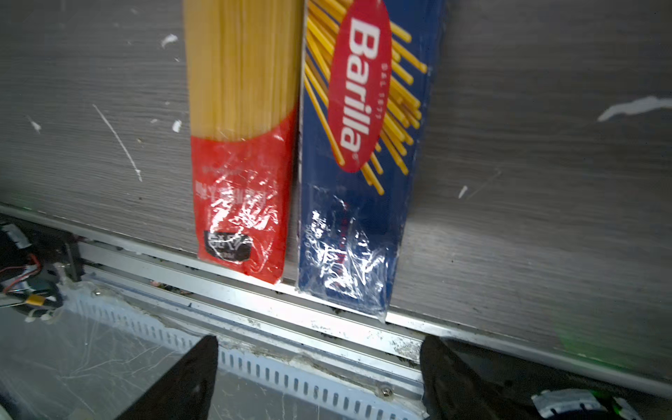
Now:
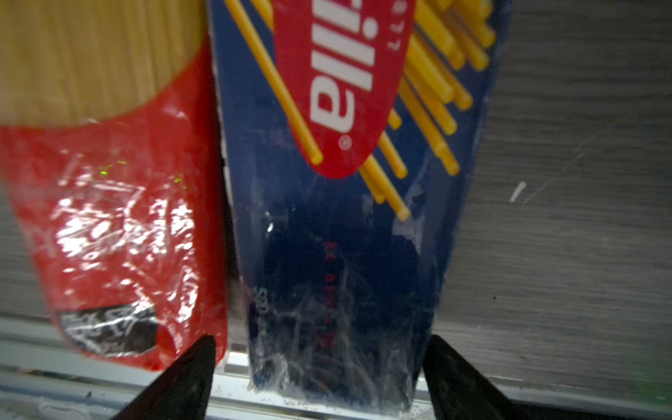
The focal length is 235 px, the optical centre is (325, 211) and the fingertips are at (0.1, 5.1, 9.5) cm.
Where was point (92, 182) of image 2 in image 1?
[237, 167]
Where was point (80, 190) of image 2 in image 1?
[231, 170]
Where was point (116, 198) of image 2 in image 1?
[245, 176]
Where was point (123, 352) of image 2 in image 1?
[232, 260]
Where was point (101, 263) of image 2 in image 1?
[231, 208]
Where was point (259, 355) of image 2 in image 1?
[304, 265]
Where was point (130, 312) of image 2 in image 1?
[242, 238]
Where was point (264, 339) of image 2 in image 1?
[308, 255]
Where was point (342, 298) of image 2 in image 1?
[352, 236]
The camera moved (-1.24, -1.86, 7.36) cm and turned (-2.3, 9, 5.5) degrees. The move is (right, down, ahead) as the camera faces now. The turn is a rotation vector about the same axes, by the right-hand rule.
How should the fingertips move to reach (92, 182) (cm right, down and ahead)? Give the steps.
Match in image 1: (237, 167)
Lens distortion: small
Corrected for the turn = (237, 167) rotated by (2.3, -9, -5.5) degrees = (186, 165)
Parallax in x = 186 - 92 = 94 px
Pixels from centre = 186 - 325 = -139 px
Depth = (focal length * move right - pixels from centre * move ahead) / parallax = (235 * (-1.24) - (-139) * 7.36) / 94 = (-291.4 - (-1023.04)) / 94 = 731.64 / 94 = 7.8 cm
Right of the camera = (x - centre x) * depth / focal length = (92 - 325) * 7.8 / 235 = -7.7 cm
Down from the camera = (y - centre y) * depth / focal length = (182 - 211) * 7.8 / 235 = -1.0 cm
From the fingertips = (right, down, depth) - fingertips = (-7.7, -1.0, 7.8) - (0.1, 5.1, 9.5) = (-7.8, -6.1, -1.7) cm
Would closing now pinch that exact spot? no
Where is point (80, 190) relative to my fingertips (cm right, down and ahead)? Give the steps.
Match in image 1: (231, 170)
Lens distortion: small
Corrected for the turn = (231, 170) rotated by (2.3, -9, -5.5) degrees = (180, 168)
Parallax in x = 180 - 80 = 100 px
Pixels from centre = 180 - 325 = -145 px
Depth = (focal length * move right - pixels from centre * move ahead) / parallax = (235 * (-1.24) - (-145) * 7.36) / 100 = (-291.4 - (-1067.2)) / 100 = 775.8 / 100 = 7.8 cm
Right of the camera = (x - centre x) * depth / focal length = (80 - 325) * 7.8 / 235 = -8.1 cm
Down from the camera = (y - centre y) * depth / focal length = (190 - 211) * 7.8 / 235 = -0.7 cm
From the fingertips = (right, down, depth) - fingertips = (-8.1, -0.7, 7.8) - (0.1, 5.1, 9.5) = (-8.2, -5.8, -1.7) cm
Would closing now pinch that exact spot? no
